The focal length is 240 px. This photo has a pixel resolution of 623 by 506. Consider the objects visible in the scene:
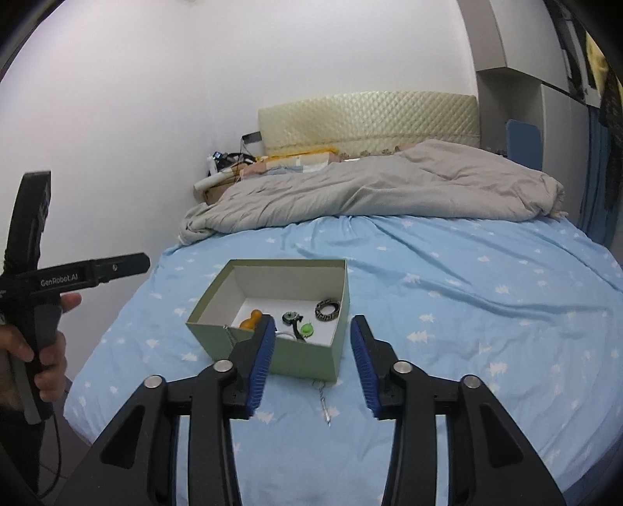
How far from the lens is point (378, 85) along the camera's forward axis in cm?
141.4

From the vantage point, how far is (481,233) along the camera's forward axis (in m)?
0.581

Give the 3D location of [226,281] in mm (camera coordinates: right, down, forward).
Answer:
(-168, 43, 463)

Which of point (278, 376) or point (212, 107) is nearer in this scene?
point (278, 376)

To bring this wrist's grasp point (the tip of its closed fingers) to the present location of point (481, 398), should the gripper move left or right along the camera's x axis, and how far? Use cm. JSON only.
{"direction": "right", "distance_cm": 5.7}

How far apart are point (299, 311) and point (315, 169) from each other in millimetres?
1157

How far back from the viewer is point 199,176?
1.638m

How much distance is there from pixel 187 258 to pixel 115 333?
1.235 feet

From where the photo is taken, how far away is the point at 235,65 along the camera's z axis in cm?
143.4

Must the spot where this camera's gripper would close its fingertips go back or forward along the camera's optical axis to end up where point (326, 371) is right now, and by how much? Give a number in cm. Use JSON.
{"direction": "forward", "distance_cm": 19.0}

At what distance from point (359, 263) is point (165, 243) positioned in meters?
1.289

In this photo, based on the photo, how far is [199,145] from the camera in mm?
1596

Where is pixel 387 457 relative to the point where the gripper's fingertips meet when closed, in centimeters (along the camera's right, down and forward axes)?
(10.0, 21.6, 8.8)

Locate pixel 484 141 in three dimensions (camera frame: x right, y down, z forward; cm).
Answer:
(142.6, -96.7, 137.4)

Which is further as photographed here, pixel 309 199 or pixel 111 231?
pixel 111 231

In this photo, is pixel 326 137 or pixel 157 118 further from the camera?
pixel 326 137

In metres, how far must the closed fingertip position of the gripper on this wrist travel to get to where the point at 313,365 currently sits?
0.219

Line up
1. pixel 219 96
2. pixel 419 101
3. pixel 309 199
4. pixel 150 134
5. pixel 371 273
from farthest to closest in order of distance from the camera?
pixel 219 96
pixel 419 101
pixel 150 134
pixel 309 199
pixel 371 273

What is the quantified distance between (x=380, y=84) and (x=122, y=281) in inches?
84.71

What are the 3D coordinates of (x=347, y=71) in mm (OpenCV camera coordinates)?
(294, -1443, 1395)

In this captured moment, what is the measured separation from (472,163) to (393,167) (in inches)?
15.45

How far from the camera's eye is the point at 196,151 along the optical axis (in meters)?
1.566

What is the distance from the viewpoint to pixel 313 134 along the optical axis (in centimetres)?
164.8

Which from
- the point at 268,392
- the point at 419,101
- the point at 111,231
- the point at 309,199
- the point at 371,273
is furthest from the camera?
the point at 419,101

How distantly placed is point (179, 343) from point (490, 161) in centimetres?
133.7

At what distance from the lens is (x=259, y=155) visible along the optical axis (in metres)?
1.859

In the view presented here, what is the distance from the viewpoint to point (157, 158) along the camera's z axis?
3.876ft
